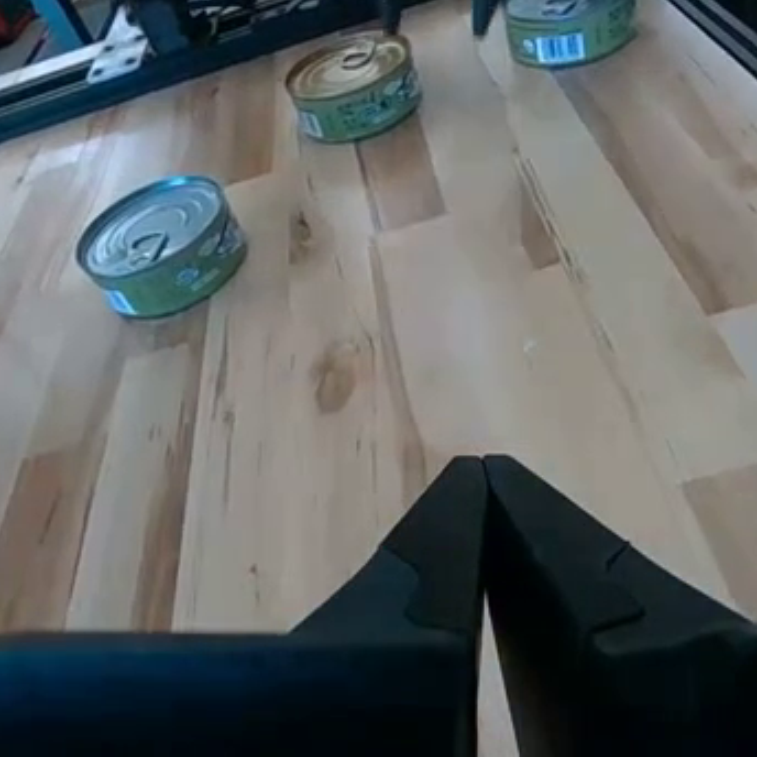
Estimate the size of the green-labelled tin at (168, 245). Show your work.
Real span ~ 7.8 cm
Edges: (95, 282), (233, 214)
Apparent span = sqrt((233 - 95)**2 + (282 - 214)**2) = 154 px
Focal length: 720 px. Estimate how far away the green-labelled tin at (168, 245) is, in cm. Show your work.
Depth = focal length * real span / apparent span = 720 * 7.8 / 154 = 36.5 cm
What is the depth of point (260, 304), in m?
0.362
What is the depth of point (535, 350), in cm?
29.2
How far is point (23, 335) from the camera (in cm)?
40.0
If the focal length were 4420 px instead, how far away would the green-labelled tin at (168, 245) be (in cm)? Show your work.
Depth = focal length * real span / apparent span = 4420 * 7.8 / 154 = 223.9 cm
